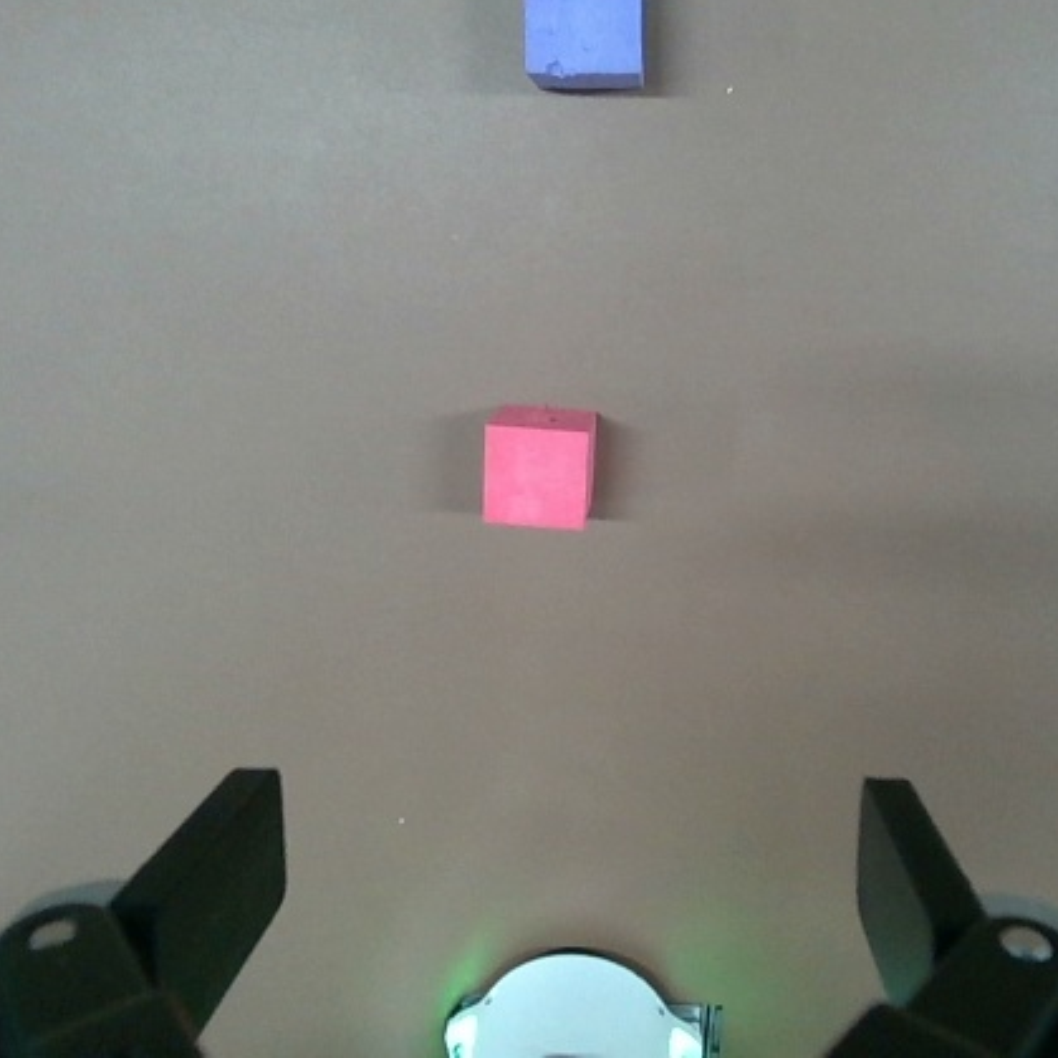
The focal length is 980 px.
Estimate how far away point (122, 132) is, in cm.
58.2
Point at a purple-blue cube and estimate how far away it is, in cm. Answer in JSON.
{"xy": [582, 21], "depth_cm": 50.6}
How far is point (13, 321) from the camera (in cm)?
61.1
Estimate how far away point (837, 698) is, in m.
0.66
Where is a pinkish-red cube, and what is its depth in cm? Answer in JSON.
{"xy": [539, 468], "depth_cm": 56.5}
